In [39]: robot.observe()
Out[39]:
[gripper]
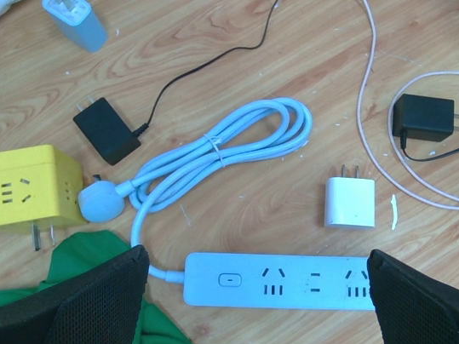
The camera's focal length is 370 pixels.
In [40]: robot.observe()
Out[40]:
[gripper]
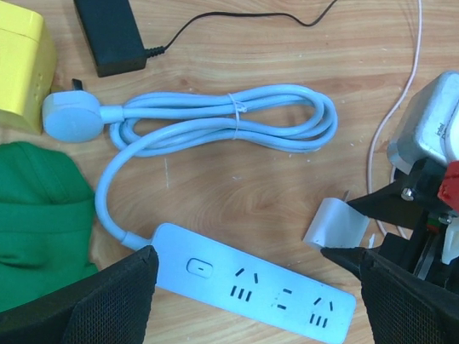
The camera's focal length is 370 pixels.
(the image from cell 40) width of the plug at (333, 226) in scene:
4.4 centimeters
